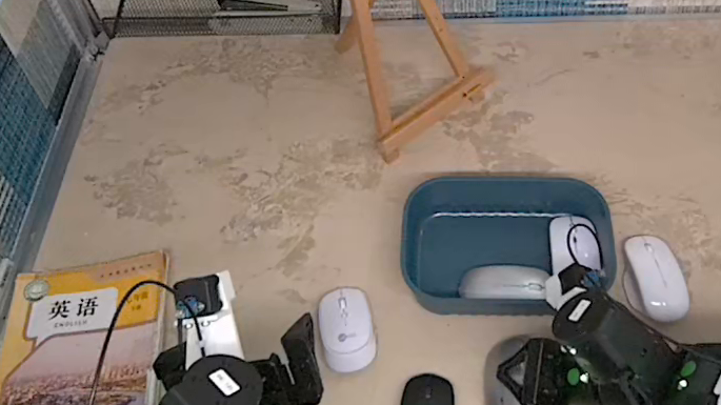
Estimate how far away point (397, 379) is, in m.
0.892
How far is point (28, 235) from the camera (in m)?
1.061
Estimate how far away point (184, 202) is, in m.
1.038
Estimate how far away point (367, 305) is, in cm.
92.0
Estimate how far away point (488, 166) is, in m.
1.064
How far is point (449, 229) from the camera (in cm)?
99.3
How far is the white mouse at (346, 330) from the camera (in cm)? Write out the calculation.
True size: about 10.0 cm
Edges: (346, 284), (346, 375)
Apparent size = 375 - 284 = 91 px
Focal length: about 800 px
Depth = focal length * true size / apparent size = 800 * 10.0 / 91 = 87.9 cm
